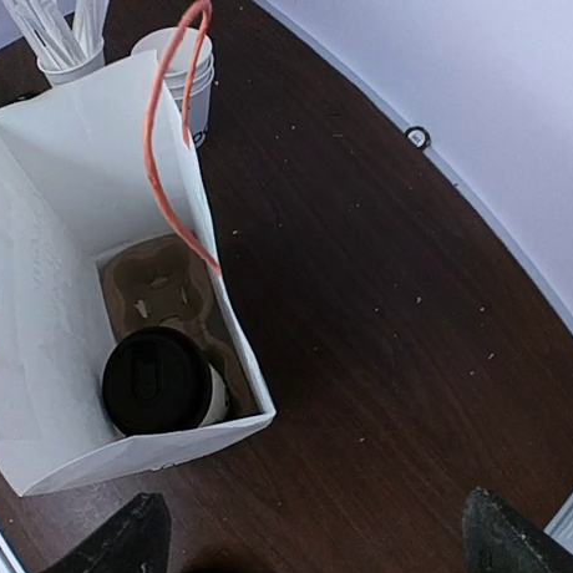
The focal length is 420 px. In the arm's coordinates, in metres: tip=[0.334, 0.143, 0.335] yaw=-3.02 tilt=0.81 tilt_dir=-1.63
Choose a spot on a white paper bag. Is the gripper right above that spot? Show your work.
White paper bag: at (60, 196)
Spot straight below the gripper: (257, 472)
Error right in the image ~ -0.161 m
Error up in the image ~ 0.188 m
Image right, in the arm's axes = (cos(yaw), sin(yaw)) = (cos(-3.02), sin(-3.02)) = (-0.993, -0.121)
Image up, in the arm's axes = (-sin(yaw), cos(yaw)) = (0.121, -0.993)
Move = error right * image right + error up * image up = -0.161 * (-0.993, -0.121) + 0.188 * (0.121, -0.993) = (0.183, -0.167) m
New position = tip + move = (0.334, 0.143) + (0.183, -0.167) = (0.517, -0.024) m
Length of the move = sqrt(0.183**2 + (-0.167)**2) = 0.248 m
Lined up (within 0.02 m)? 0.248 >= 0.02, so no
